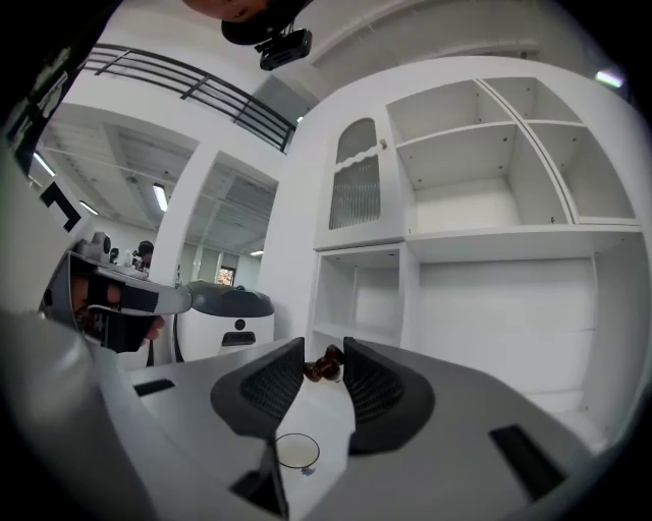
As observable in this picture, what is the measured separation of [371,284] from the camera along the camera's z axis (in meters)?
0.635

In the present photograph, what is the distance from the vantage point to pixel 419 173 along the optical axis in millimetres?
455

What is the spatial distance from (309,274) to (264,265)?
685 millimetres

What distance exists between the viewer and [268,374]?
0.065 m

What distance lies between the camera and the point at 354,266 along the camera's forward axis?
607mm

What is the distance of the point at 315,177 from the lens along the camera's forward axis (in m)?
1.105

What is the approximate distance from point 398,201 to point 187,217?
152.0 cm

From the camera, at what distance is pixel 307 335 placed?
1.526 feet

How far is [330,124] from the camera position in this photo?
1157mm

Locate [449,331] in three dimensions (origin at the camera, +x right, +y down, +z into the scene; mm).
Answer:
(405, 220, 398)

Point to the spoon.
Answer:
(326, 363)

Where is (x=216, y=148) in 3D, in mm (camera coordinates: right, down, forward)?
(-1071, -1140, 1107)

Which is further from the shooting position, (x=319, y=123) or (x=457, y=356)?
(x=319, y=123)

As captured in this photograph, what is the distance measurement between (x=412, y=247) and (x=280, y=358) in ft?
1.252

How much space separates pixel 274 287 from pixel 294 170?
116.0 centimetres

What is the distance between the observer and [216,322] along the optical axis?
1.840ft

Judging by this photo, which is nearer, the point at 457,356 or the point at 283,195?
the point at 457,356

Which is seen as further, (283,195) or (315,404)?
(283,195)
